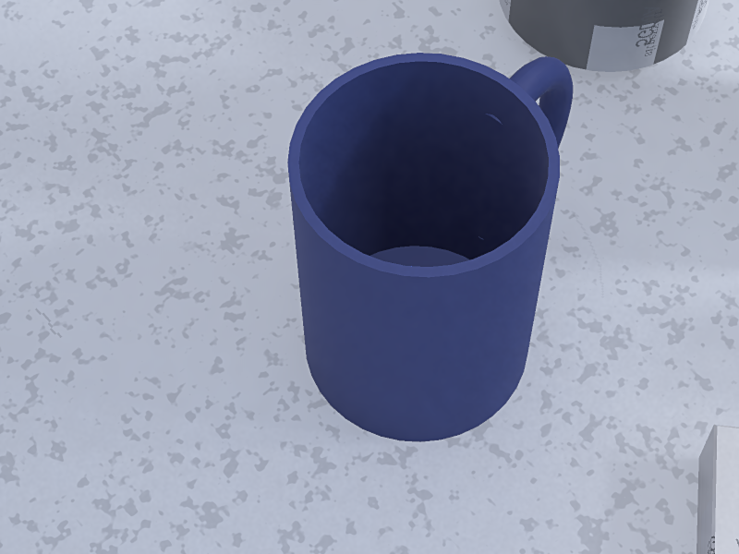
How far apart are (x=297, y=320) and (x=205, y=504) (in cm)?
6.9

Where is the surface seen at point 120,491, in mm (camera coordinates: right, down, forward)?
(-76, 65, 456)

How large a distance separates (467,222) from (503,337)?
0.063m

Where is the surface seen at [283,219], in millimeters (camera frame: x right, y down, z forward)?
(-29, -19, 505)

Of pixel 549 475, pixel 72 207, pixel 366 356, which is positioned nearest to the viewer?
pixel 366 356

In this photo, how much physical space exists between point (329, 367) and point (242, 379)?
0.040 m

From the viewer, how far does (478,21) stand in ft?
1.798

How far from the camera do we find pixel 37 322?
0.486 metres

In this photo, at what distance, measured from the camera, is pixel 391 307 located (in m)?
0.392

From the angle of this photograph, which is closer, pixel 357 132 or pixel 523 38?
pixel 357 132

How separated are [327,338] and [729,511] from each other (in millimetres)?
124

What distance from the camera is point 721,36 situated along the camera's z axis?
1.783 feet

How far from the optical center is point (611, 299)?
0.488m

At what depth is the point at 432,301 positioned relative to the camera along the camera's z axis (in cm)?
38.7

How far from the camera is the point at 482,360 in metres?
0.426

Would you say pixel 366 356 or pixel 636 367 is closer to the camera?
pixel 366 356

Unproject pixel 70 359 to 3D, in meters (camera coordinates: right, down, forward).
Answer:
(-0.096, 0.026, 0.479)

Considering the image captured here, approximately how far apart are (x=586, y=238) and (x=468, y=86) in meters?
0.104

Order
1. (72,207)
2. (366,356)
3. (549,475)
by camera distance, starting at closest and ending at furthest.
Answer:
(366,356) → (549,475) → (72,207)

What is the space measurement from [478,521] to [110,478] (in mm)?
113

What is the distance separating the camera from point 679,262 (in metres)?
0.495

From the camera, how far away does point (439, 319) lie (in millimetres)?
396
